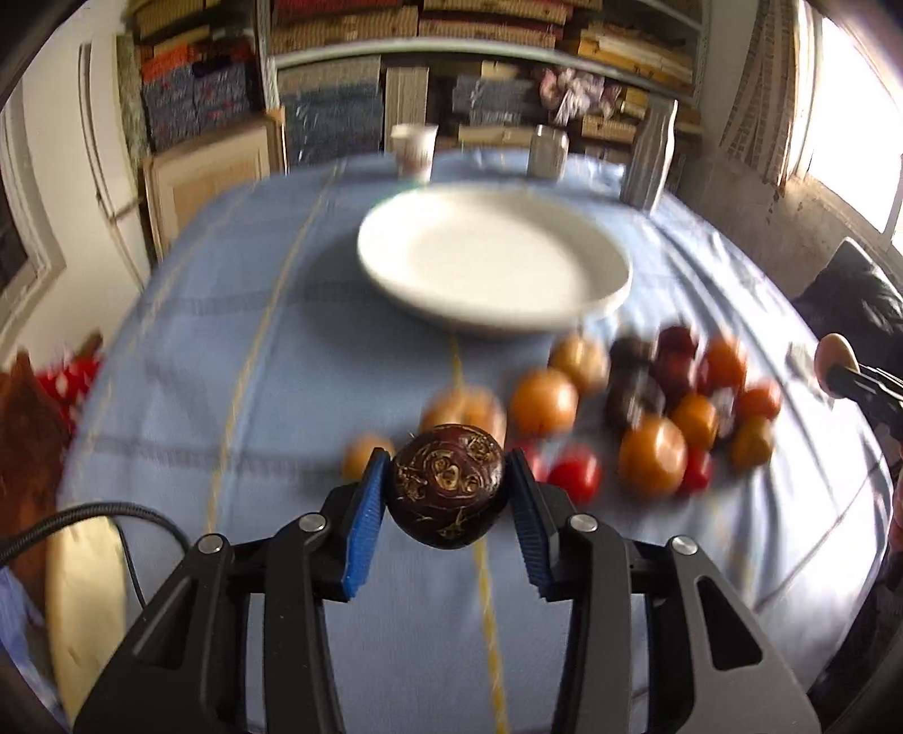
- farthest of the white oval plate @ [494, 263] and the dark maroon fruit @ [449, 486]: white oval plate
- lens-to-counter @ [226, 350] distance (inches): 10
